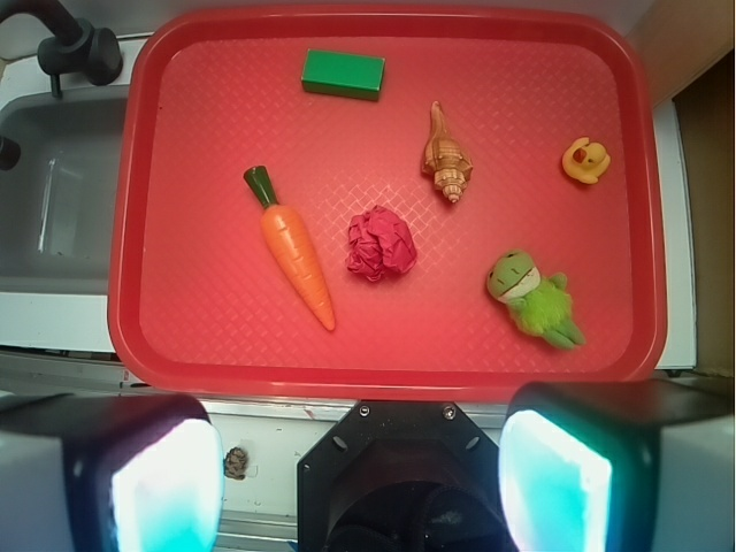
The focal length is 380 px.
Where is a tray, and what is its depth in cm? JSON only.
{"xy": [207, 334], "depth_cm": 28.7}
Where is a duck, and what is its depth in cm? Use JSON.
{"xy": [585, 160], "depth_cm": 27.5}
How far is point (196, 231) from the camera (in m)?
0.30
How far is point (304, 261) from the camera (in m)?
0.28
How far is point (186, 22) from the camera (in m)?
0.30
